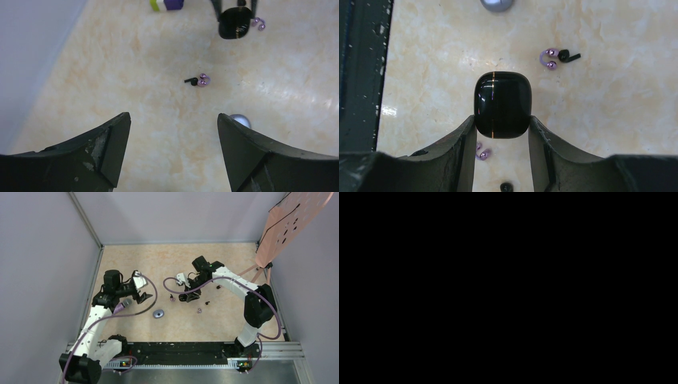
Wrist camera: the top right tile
What width must the gripper clear to close on the glossy black charging case at <503, 105>? No need to be exact. Reply in plain English. -> For the glossy black charging case at <503, 105>, the width is 0.04 m.
In this picture, how far from the camera is the dark stem at <573, 58>? No need to be exact. Reply in plain English. -> The dark stem at <573, 58> is at a depth of 0.24 m.
